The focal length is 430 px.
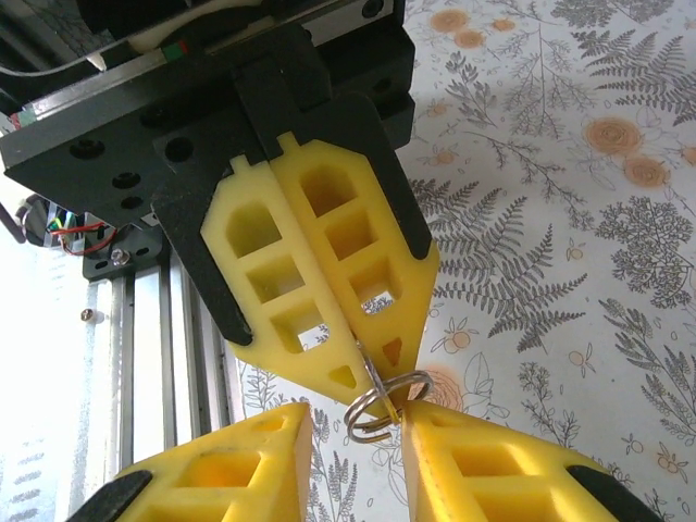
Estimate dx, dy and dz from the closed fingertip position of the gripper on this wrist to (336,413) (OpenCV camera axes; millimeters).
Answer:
(-10, 57, 163)

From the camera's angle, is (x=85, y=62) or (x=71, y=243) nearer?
(x=85, y=62)

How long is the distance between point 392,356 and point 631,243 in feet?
0.85

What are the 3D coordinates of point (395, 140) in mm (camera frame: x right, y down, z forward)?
(15, -41, 146)

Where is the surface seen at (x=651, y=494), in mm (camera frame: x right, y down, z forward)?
(151, 117, 211)

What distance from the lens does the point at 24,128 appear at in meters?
0.09

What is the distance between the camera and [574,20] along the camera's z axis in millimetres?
409

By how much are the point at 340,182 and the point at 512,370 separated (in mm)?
205

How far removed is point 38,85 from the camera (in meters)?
0.10

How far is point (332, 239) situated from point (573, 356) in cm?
21.7

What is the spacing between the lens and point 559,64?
0.38m

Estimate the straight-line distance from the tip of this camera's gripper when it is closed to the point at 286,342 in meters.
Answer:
0.02

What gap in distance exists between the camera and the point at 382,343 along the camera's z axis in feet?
0.31

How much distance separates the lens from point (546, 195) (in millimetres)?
312

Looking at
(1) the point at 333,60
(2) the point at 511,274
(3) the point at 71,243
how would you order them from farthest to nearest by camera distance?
(3) the point at 71,243 > (2) the point at 511,274 > (1) the point at 333,60

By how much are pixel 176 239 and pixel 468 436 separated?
68mm

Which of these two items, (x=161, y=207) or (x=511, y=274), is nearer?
(x=161, y=207)

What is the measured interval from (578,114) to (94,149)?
0.36 meters

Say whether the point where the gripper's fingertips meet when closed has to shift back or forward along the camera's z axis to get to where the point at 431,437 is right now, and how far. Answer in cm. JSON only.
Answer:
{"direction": "back", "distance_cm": 2.1}

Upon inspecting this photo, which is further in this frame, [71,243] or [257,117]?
[71,243]

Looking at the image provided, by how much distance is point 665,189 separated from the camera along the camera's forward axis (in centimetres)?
29.8

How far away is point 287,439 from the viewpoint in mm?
73

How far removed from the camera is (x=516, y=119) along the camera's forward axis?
0.36 metres

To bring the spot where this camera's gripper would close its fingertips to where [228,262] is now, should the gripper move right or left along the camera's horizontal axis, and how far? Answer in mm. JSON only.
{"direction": "left", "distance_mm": 27}

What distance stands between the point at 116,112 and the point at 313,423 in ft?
0.70

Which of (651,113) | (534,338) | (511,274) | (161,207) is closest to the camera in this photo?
(161,207)

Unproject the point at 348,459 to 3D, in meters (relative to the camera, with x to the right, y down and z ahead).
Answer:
(-0.002, 0.114, 0.243)
